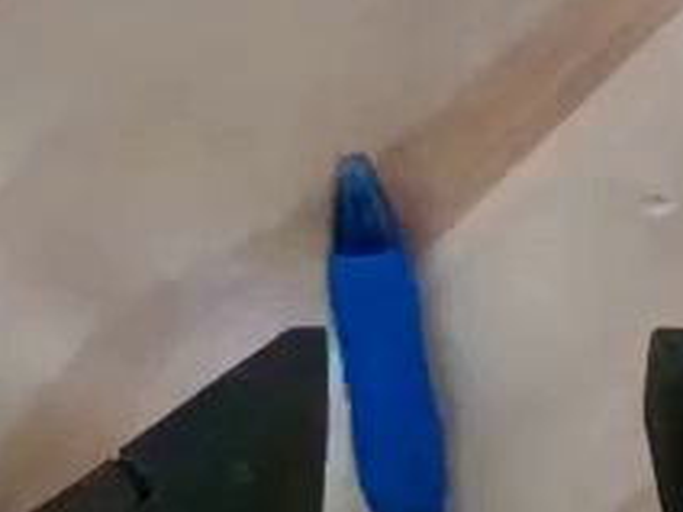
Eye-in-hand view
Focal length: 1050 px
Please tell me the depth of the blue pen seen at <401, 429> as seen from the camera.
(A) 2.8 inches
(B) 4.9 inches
B
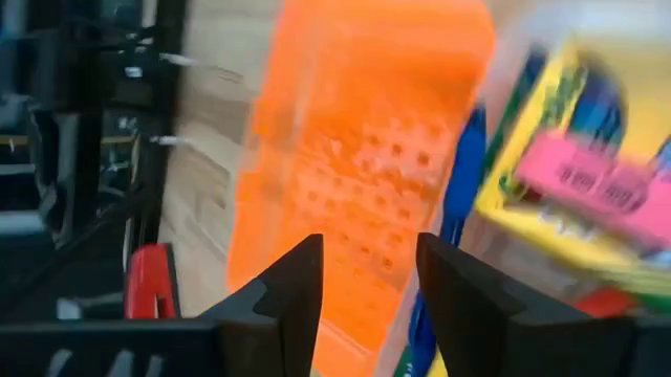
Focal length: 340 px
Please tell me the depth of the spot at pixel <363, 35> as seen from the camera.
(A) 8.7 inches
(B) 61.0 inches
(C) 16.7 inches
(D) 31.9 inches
A
